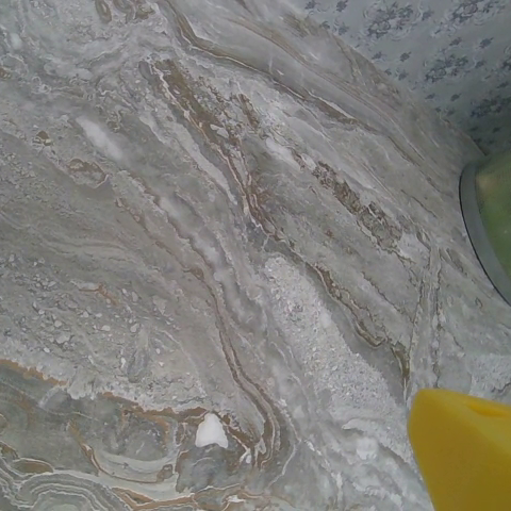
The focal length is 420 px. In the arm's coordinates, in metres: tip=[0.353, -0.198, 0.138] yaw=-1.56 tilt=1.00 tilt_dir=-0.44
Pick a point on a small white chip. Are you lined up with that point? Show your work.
Small white chip: pixel (211, 430)
Where the gripper would land if lowered straight down: (48, 423)
Offset right in the image ≈ 0.088 m
Offset up in the image ≈ -0.002 m
Image right, in the arm's axes = (cos(yaw), sin(yaw)) = (cos(-1.56), sin(-1.56)) = (0.011, -1.000)
Image up, in the arm's axes = (-sin(yaw), cos(yaw)) = (1.000, 0.011)
Move = offset right · image right + offset up · image up = 0.088 · (0.011, -1.000) + (-0.002) · (1.000, 0.011) = (-0.001, -0.088) m
Target = tip + move = (0.353, -0.198) + (-0.001, -0.088) = (0.352, -0.286) m
Length of the move = √((-0.001)² + (-0.088)²) = 0.088 m
Lined up (within 0.02 m)? 0.088 ≥ 0.02, so no
